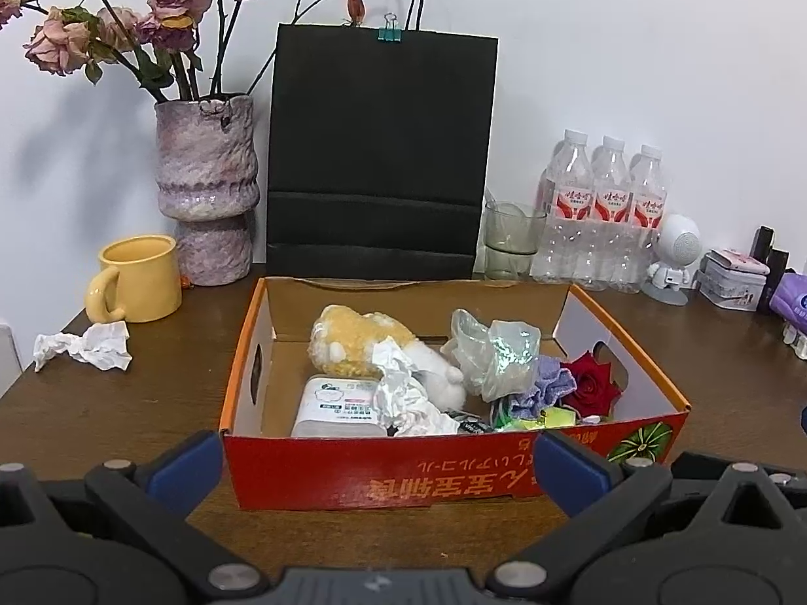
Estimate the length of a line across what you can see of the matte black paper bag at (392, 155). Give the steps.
Physical size ≈ 24.8 cm
Edges: (269, 147), (485, 161)
Size in pixels = √((485 − 269)² + (161 − 147)²) = 216 px
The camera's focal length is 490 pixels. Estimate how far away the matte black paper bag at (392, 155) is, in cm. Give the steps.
Depth = focal length × physical size ÷ size in pixels = 490 × 24.8 ÷ 216 = 56.3 cm
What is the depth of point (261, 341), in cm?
41.7
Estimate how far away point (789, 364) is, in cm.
50.8
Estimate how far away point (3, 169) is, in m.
0.625
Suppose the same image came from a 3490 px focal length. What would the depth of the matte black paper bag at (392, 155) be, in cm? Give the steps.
Depth = focal length × physical size ÷ size in pixels = 3490 × 24.8 ÷ 216 = 400.7 cm
